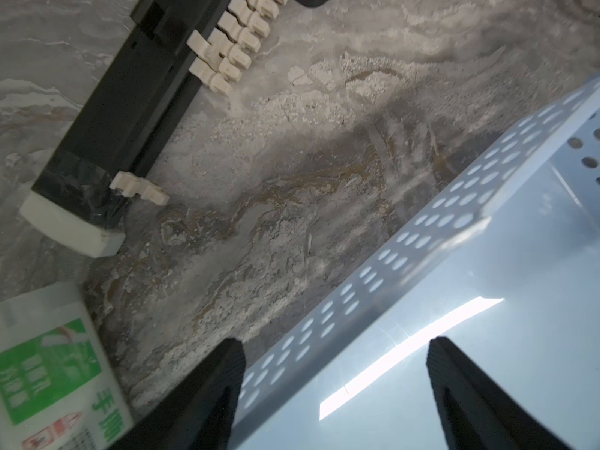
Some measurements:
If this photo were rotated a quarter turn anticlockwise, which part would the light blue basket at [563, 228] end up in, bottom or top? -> top
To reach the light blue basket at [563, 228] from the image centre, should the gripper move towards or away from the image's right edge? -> towards
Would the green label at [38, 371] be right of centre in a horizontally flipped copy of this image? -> yes
